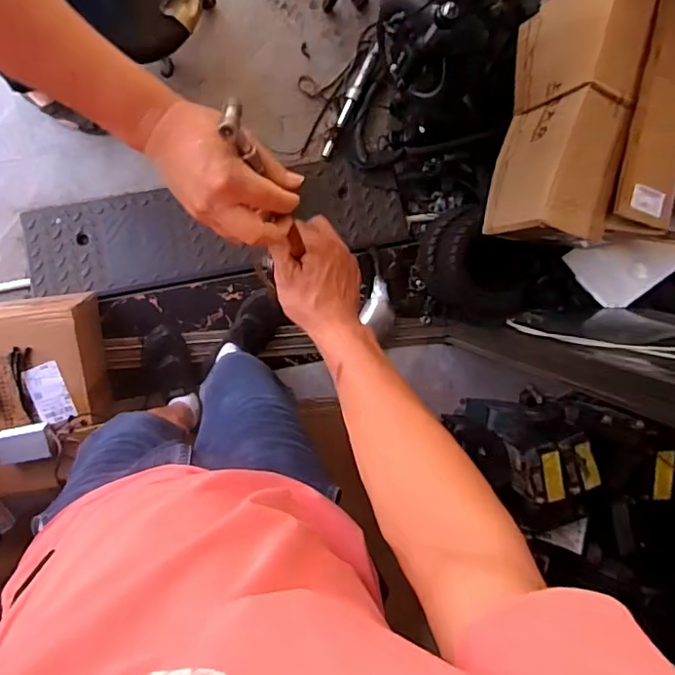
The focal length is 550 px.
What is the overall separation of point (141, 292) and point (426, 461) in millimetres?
1047

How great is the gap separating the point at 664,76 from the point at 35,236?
1.42m

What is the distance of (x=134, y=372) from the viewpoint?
4.401 feet

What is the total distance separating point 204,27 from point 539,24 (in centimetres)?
76.5

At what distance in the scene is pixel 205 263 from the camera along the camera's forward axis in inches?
53.90

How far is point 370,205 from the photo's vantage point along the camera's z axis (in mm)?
1471

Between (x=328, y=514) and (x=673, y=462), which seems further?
(x=673, y=462)

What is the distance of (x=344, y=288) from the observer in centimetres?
56.8

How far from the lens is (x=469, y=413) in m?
1.57

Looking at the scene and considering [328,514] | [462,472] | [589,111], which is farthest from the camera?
[589,111]

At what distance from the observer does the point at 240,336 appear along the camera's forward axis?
1.30m

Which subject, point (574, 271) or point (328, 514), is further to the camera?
point (574, 271)

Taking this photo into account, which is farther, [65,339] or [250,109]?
[250,109]

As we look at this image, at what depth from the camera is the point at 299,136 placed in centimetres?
144.1

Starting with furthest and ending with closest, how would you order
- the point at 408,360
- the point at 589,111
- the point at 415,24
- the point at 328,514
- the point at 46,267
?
the point at 408,360 → the point at 46,267 → the point at 589,111 → the point at 415,24 → the point at 328,514

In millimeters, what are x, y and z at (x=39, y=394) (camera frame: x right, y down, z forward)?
(-615, 118, 1037)

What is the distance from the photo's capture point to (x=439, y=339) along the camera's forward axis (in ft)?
4.94

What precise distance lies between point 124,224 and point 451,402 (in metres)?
1.02

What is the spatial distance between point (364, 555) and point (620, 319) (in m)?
1.01

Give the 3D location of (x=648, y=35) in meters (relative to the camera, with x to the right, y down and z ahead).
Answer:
(0.587, -0.589, 1.159)

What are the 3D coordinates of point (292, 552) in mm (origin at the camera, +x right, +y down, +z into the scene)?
(-37, 160, 411)

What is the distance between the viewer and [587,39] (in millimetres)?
1147

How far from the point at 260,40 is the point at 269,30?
3.3 cm
